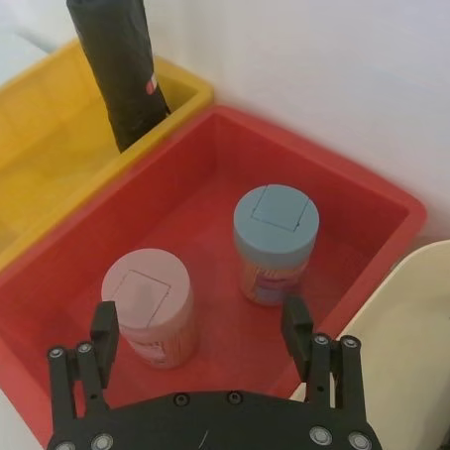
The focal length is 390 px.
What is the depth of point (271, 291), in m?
0.256
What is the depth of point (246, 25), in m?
0.264
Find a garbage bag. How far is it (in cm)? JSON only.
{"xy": [110, 27], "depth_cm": 24.6}
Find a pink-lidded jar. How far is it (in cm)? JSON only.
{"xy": [148, 282], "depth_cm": 21.3}
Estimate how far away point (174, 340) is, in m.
0.224
